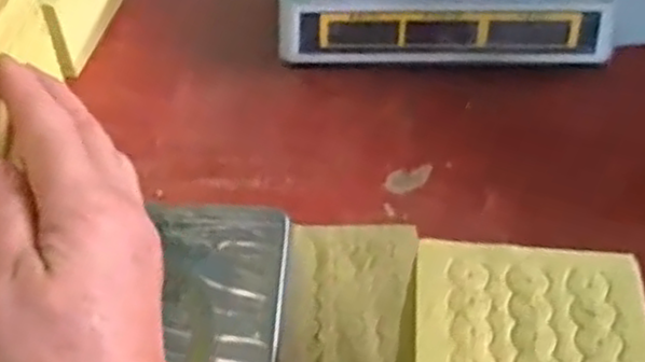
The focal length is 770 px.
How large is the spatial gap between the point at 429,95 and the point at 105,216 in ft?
1.69

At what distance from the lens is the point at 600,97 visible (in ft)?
2.40

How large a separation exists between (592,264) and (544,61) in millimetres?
348

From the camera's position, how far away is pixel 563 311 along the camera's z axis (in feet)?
1.36

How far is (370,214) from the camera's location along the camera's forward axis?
0.65 metres

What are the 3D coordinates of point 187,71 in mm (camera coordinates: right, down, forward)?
(-141, -114, 788)

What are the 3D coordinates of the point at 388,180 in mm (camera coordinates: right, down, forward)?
(57, -1, 674)

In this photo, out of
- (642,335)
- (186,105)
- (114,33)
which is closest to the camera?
(642,335)

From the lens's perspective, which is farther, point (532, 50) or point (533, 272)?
point (532, 50)

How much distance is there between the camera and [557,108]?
28.61 inches

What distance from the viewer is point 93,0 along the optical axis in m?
0.78

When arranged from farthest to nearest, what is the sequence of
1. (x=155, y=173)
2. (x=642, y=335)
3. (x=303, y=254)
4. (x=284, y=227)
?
(x=155, y=173) > (x=303, y=254) > (x=284, y=227) > (x=642, y=335)

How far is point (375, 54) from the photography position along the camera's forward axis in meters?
0.74

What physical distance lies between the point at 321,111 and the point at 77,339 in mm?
510

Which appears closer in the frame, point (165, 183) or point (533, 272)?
point (533, 272)

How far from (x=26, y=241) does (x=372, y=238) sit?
1.305ft

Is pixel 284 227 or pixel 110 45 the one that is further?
pixel 110 45

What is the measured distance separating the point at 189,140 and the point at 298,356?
255 mm

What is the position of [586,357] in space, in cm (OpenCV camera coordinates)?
(12.9, 8.7, 39.6)

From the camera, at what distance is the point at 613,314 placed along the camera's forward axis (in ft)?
1.36

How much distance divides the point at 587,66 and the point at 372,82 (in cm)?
19.9

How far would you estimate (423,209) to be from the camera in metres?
0.65

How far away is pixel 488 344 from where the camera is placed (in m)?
0.40
